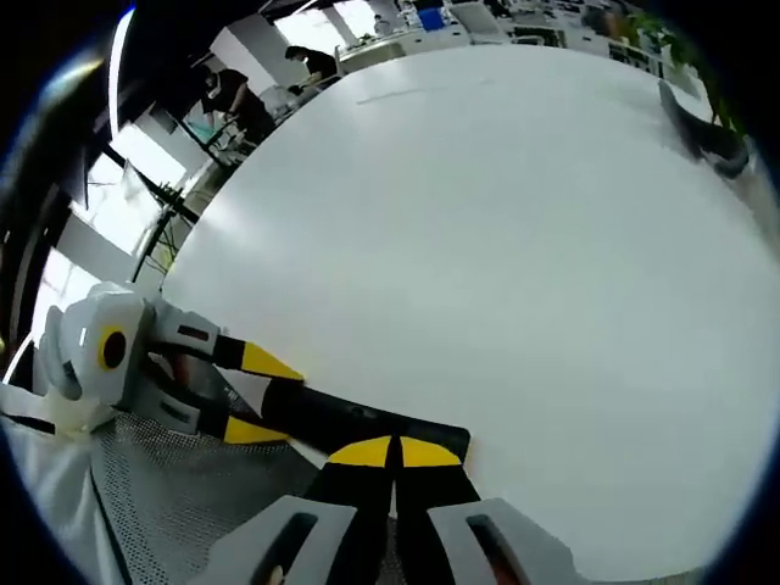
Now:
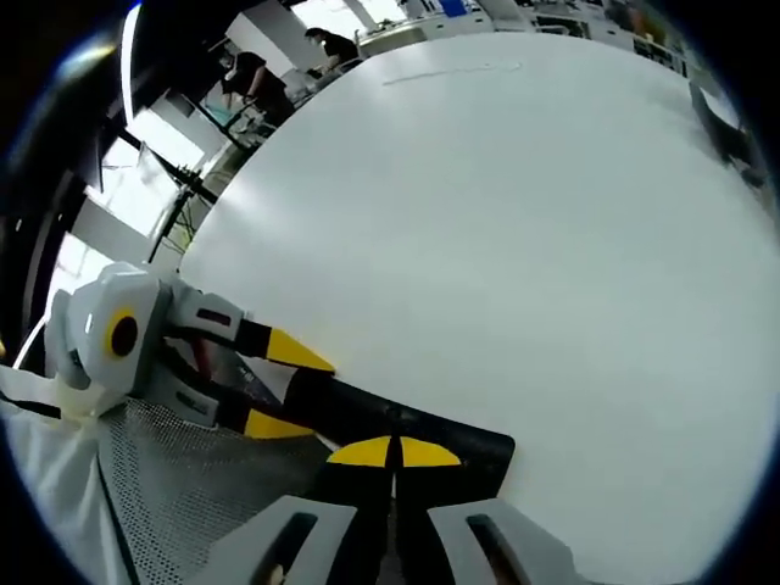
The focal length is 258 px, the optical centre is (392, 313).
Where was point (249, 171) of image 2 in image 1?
[229, 189]
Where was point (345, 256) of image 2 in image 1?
[315, 270]
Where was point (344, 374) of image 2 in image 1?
[314, 381]
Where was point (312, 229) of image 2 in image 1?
[285, 246]
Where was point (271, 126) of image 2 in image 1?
[251, 143]
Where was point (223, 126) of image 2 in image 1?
[205, 143]
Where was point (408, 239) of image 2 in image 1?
[372, 252]
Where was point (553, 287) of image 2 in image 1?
[509, 288]
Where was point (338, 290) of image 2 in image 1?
[308, 303]
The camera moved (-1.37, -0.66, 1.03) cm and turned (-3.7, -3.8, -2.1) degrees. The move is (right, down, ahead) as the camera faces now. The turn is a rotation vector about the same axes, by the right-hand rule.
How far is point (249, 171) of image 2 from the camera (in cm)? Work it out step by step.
Match in image 1: (229, 189)
Lens distortion: too large to triangulate
Estimated depth ≈ 54.5 cm
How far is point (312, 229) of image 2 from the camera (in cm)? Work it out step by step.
Match in image 1: (285, 246)
Lens distortion: too large to triangulate
Estimated depth ≈ 26.5 cm
